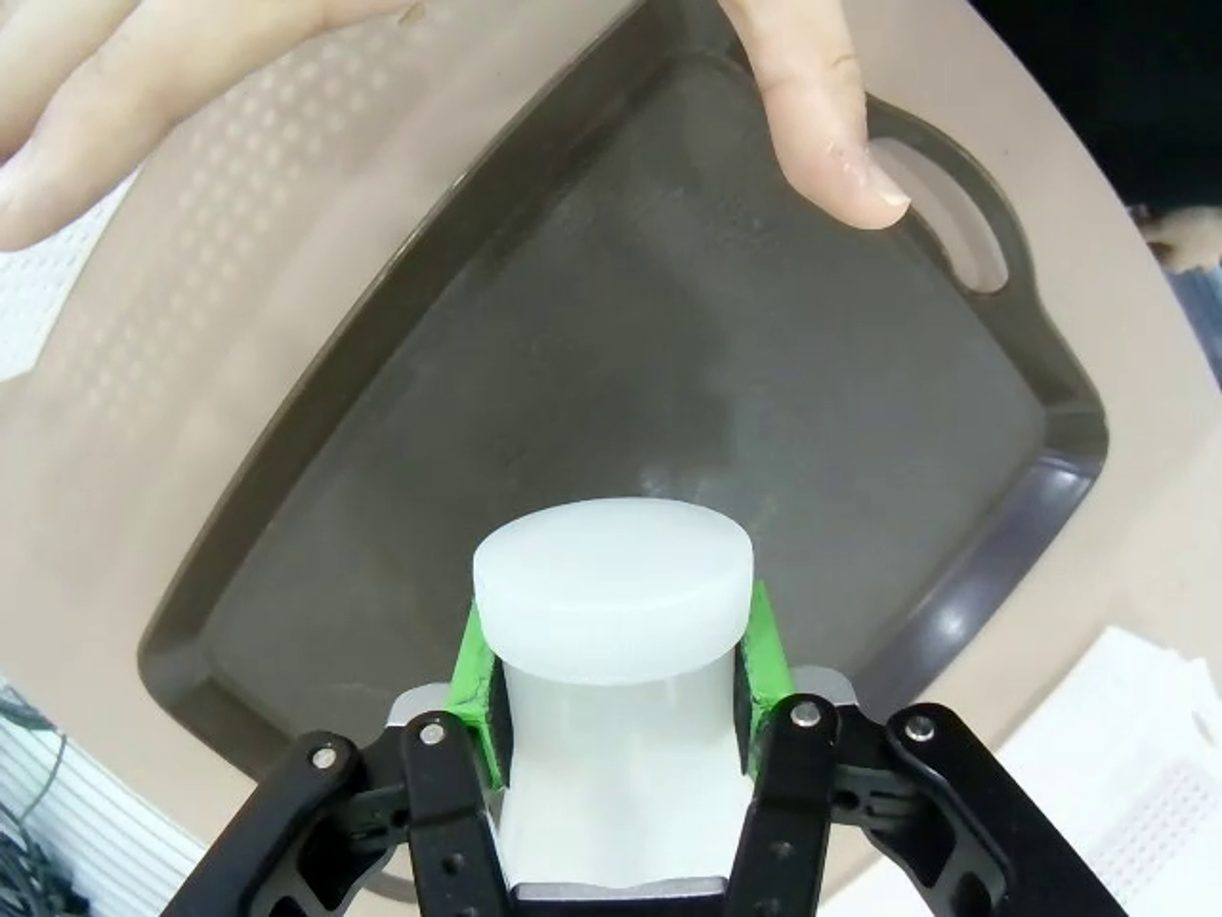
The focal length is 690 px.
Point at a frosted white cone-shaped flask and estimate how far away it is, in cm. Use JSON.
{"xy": [613, 602], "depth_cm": 11.1}
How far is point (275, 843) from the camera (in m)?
0.077
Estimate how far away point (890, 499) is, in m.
0.282
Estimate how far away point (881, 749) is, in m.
0.096
